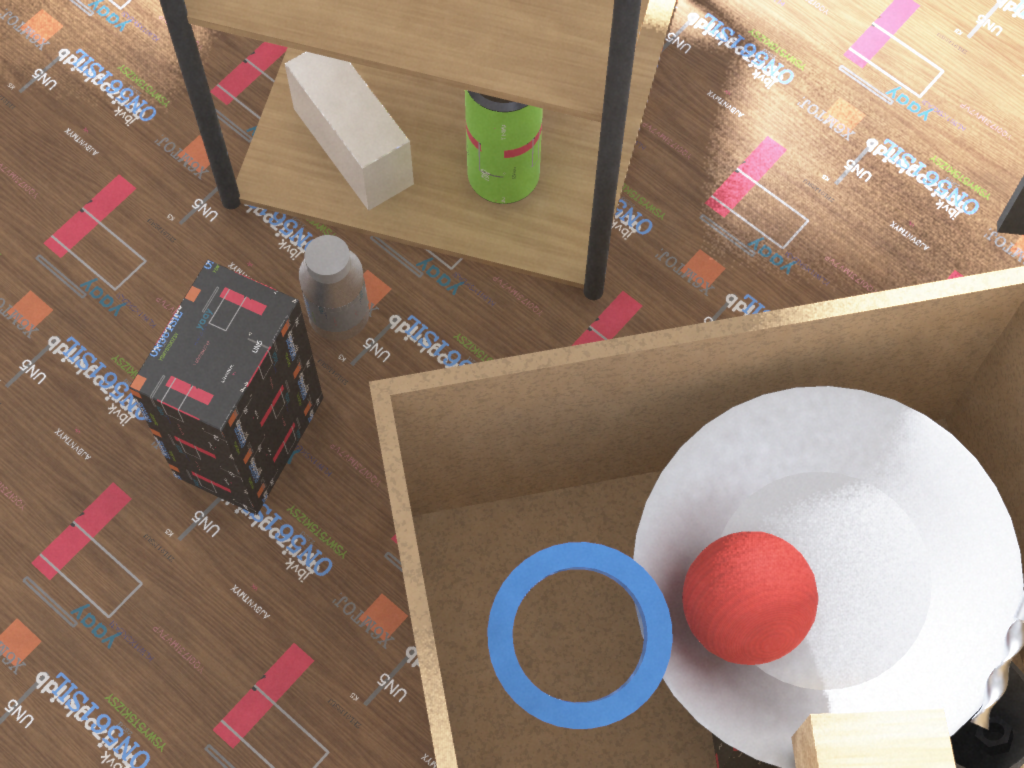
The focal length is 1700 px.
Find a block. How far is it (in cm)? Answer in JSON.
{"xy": [351, 126], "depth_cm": 119.4}
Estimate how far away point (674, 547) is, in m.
1.00
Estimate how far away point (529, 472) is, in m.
1.12
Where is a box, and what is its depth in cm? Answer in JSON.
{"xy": [230, 386], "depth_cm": 101.8}
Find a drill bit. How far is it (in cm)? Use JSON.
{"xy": [1001, 669], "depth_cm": 95.8}
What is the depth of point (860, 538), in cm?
100.7
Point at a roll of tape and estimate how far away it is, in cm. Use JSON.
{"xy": [648, 612], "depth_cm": 95.6}
